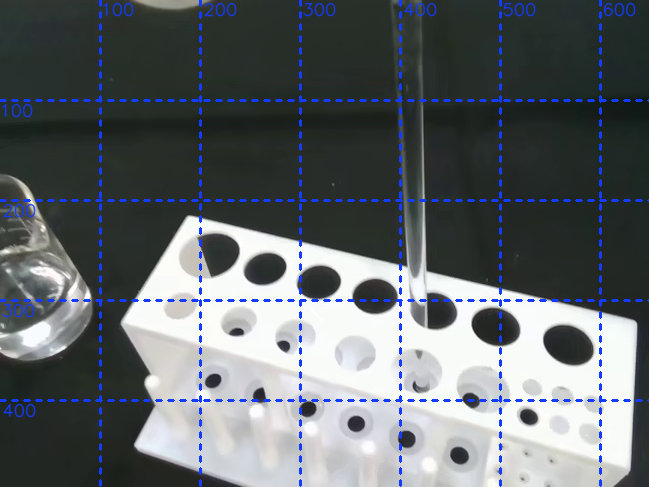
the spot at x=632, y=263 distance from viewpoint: 0.40 m
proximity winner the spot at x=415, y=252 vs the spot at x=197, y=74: the spot at x=415, y=252
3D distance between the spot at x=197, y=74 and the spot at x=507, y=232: 0.30 m
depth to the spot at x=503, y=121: 0.49 m
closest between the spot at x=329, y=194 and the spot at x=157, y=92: the spot at x=329, y=194
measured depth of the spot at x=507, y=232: 0.42 m
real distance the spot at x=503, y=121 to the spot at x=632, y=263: 0.15 m
